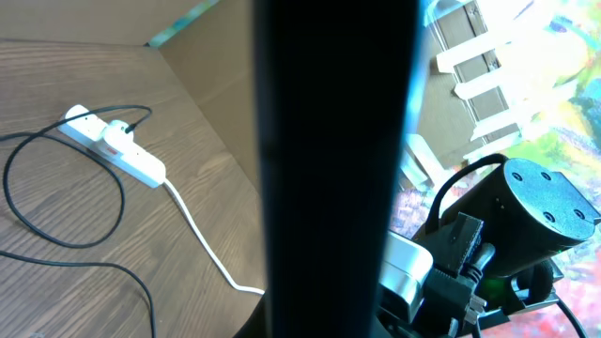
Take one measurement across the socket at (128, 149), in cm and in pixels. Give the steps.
True size: about 18.6 cm
Edges: (79, 118), (165, 172)
Size in pixels = sqrt((165 - 79)^2 + (172 - 118)^2) = 102 px
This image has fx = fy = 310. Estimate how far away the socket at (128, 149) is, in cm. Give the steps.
Distance from the camera = focal length * true size / size in pixels = 310 * 18.6 / 102 = 56.5 cm
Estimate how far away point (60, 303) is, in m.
0.392
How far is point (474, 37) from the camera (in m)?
0.883
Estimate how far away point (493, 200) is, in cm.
17.4
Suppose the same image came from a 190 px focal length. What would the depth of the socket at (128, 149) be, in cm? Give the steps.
Distance from the camera = focal length * true size / size in pixels = 190 * 18.6 / 102 = 34.6 cm
